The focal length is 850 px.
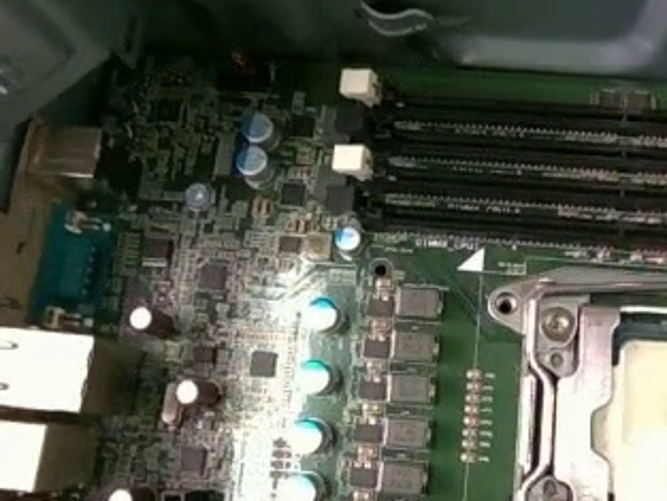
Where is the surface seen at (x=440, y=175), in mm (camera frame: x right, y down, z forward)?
(28, -19, 216)

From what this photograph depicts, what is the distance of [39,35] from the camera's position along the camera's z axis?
0.167 m

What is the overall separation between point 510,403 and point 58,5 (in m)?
0.132

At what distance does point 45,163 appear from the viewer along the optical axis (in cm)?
21.0

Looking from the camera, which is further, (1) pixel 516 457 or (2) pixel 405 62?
(2) pixel 405 62

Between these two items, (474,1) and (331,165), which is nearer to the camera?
(474,1)

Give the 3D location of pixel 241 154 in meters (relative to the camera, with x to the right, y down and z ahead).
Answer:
(-0.023, -0.025, 0.221)

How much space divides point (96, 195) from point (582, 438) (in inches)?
5.33

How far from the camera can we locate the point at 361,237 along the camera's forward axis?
21.2 cm

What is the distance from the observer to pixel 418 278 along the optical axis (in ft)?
0.700

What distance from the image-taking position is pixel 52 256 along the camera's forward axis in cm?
21.9

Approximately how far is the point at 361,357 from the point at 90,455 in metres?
0.068

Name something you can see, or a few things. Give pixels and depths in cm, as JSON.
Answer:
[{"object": "cpu cover", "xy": [570, 427], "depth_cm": 19.4}]

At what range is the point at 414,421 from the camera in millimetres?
200

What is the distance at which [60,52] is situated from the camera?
0.574ft

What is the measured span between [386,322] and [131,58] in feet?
0.284

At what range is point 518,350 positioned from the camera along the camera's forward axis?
0.205m
